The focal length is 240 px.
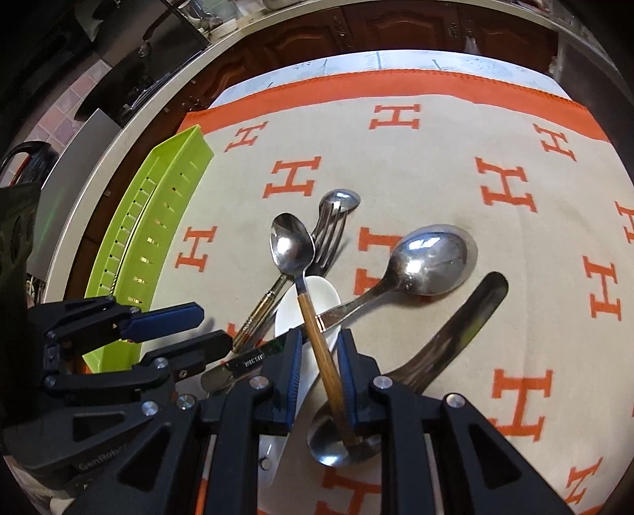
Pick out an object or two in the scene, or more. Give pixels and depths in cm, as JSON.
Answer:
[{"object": "wooden-handled spoon", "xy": [319, 336], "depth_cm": 12.1}]

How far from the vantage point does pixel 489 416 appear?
0.090 m

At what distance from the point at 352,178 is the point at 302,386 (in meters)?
0.147

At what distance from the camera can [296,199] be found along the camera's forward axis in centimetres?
18.4

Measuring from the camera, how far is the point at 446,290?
117mm

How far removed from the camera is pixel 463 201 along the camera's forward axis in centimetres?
13.7

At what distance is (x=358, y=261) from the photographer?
0.148 meters

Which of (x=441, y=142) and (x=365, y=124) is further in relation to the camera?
(x=365, y=124)

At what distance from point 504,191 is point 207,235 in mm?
250

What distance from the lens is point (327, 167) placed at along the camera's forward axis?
7.30 inches

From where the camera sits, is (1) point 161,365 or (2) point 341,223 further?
(2) point 341,223

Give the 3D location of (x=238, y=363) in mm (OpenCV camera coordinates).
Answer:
(-46, 52, 128)

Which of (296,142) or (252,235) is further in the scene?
(296,142)

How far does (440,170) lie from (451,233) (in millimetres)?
58

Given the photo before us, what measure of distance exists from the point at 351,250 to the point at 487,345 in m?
0.102

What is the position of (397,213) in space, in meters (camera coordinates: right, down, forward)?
(0.053, -0.039, 0.151)

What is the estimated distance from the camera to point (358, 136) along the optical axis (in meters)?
0.188

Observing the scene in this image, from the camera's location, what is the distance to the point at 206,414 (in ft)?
0.216
